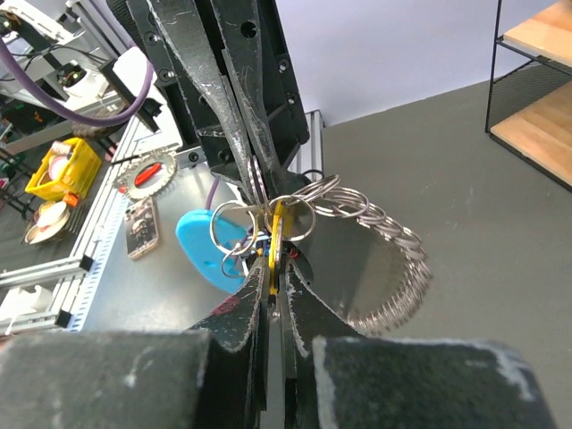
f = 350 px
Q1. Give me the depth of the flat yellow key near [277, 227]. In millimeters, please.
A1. Around 132 mm.

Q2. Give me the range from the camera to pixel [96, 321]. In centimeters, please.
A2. Around 63.6 cm.

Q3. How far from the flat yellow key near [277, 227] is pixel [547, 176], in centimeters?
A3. Around 49.4 cm.

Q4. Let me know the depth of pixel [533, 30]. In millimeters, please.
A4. Around 401 mm.

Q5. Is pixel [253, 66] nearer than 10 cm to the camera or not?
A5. No.

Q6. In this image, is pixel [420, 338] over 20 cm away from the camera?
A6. Yes.

